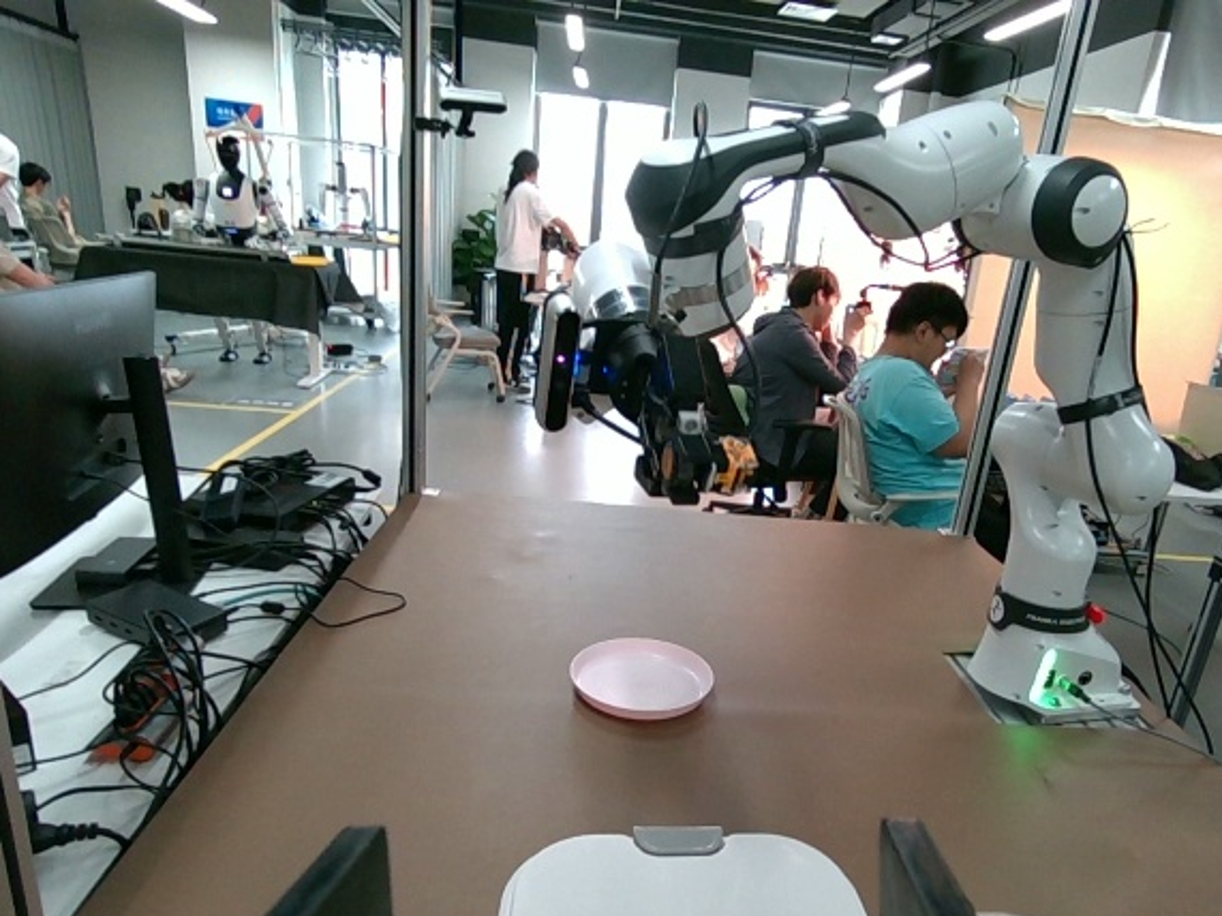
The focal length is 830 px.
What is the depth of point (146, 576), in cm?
119.7
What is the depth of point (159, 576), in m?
1.186
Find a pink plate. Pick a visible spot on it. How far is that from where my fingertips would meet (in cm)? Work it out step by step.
Where the fingertips would meet: at (639, 836), depth ≈ 16.4 cm
Pink plate: at (638, 679), depth ≈ 108.3 cm
Ahead = object depth - fingertip depth = 108.3 - 16.4 = 91.9 cm
Right of the fingertips ≈ -5.9 cm
Down from the fingertips ≈ 14.2 cm
Distance = √(ahead² + right² + down²) = √(91.9² + (-5.9)² + 14.2²) = 93.2 cm
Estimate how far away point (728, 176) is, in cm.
70.6
